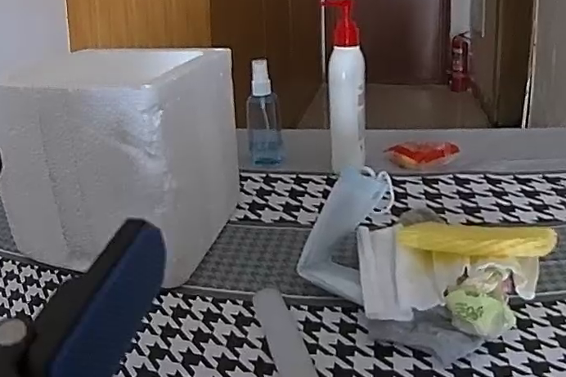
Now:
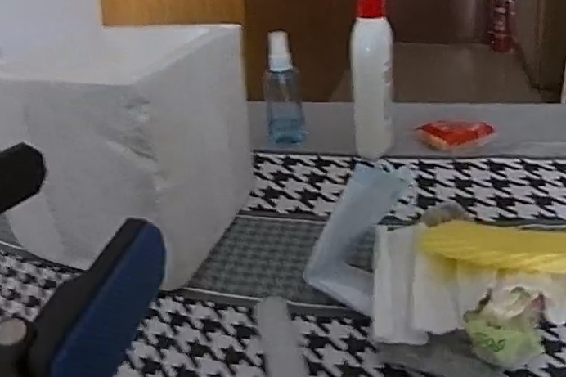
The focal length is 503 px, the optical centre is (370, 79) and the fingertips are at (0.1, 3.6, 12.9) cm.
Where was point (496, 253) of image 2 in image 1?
[468, 242]
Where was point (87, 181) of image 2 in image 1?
[98, 182]
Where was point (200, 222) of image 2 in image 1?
[196, 226]
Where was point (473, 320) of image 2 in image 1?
[454, 292]
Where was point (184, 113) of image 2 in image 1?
[187, 122]
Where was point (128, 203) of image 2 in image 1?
[137, 202]
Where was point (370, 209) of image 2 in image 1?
[353, 212]
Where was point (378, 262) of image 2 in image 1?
[363, 255]
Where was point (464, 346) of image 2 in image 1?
[446, 322]
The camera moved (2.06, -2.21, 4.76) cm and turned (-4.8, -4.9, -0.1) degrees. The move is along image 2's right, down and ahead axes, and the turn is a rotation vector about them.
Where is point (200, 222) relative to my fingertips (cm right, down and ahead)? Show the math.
Same point in image 1: (196, 226)
Lens distortion: large, but it has little effect on this depth
With the camera's turn undone = (196, 226) rotated by (4.8, 4.9, 0.1) degrees = (246, 178)
Disparity in x = 246 − 200 = 46 px
Pixels from centre = 246 − 370 = -124 px
Depth = (focal length × move right − pixels from centre × move ahead) / disparity = (503 × 2.06 − (-124) × 4.76) / 46 = (1036.18 − (-590.24)) / 46 = 1626.42 / 46 = 35.4 cm
Right of the camera ≈ -12.8 cm
Down from the camera ≈ 10.8 cm
Offset = (right, down, depth) − fingertips = (-12.8, 10.8, 35.4) − (0.1, 3.6, 12.9) = (-12.9, 7.2, 22.5) cm
Between the fingers? no
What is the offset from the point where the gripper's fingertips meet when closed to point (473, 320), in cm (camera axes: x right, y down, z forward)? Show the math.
Same point in image 1: (454, 292)
Lens distortion: too large to triangulate
Depth by eye ≈ 24.2 cm
Right of the camera ≈ 5.5 cm
Down from the camera ≈ 12.9 cm
Offset = (right, down, depth) − fingertips = (5.5, 12.9, 24.2) − (0.1, 3.6, 12.9) = (5.4, 9.3, 11.3) cm
Between the fingers? no
